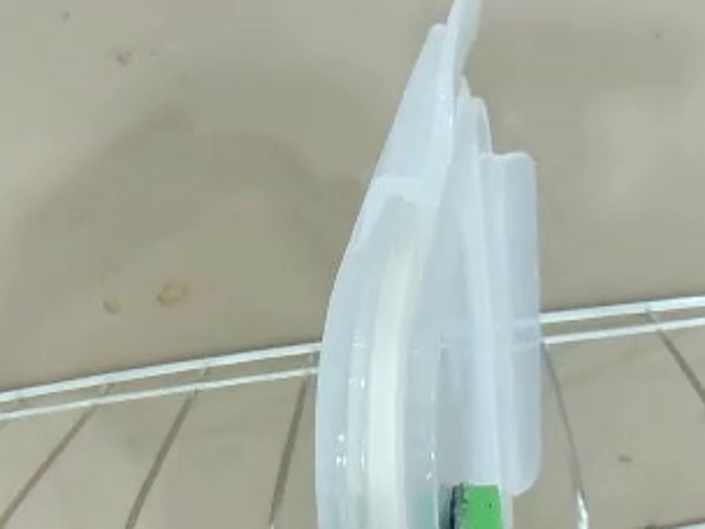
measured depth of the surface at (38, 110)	26.5 centimeters
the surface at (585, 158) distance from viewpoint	25.2 centimeters
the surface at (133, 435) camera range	29.1 centimeters
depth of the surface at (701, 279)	25.7 centimeters
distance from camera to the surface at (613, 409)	27.0 centimeters
